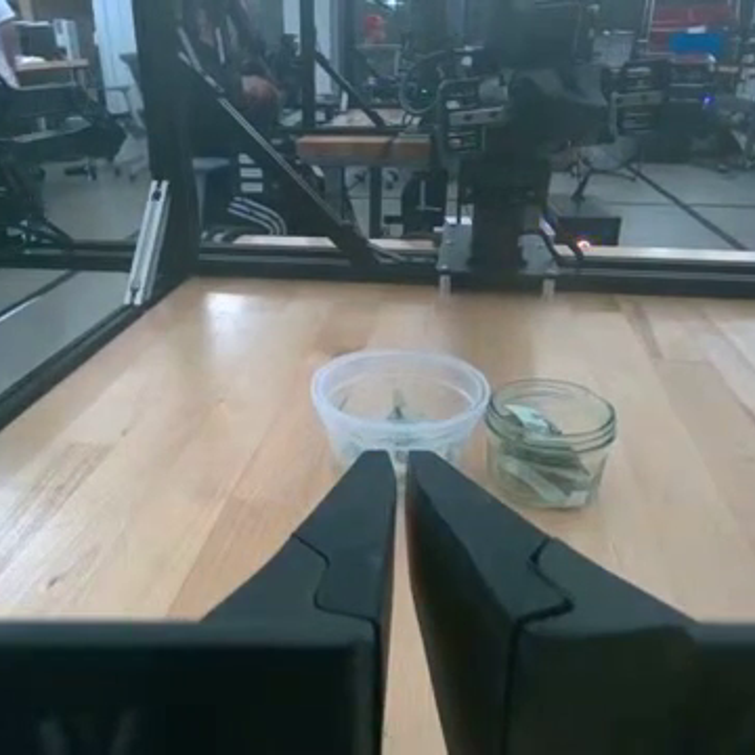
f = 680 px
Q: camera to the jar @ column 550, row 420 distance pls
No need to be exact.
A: 39cm
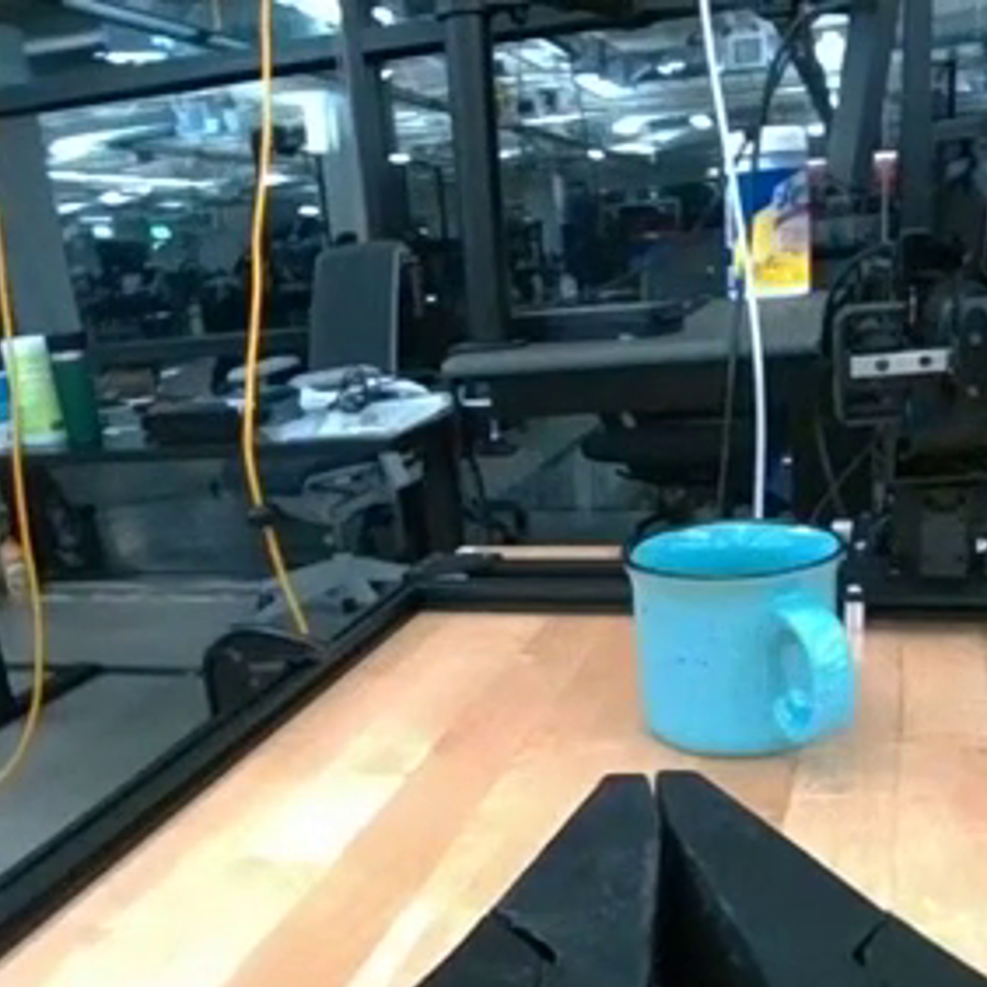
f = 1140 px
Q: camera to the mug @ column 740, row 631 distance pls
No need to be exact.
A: 52cm
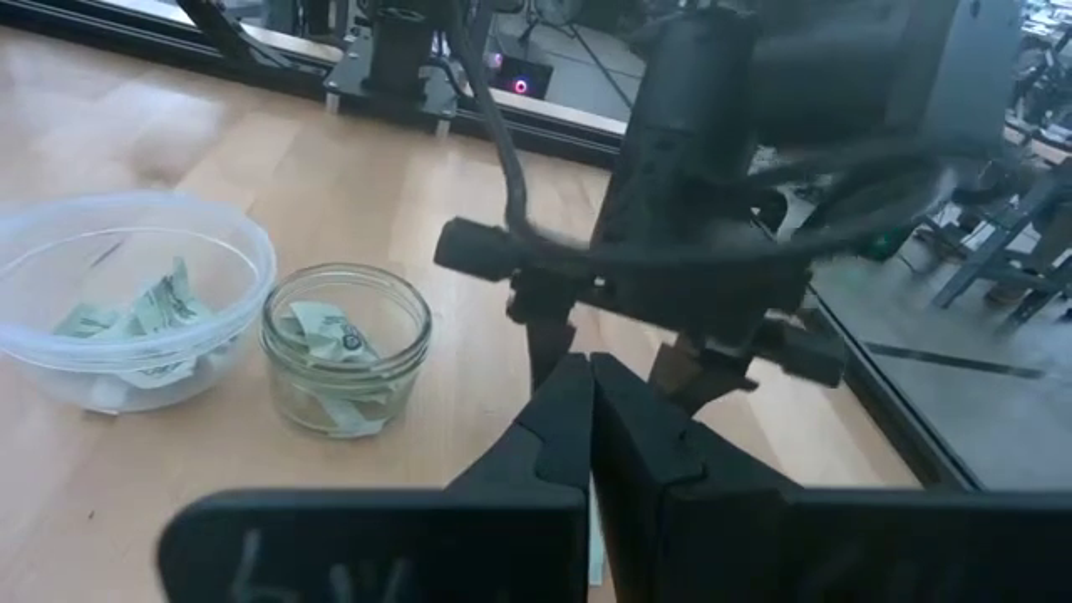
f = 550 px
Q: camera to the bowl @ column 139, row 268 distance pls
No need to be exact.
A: 26cm
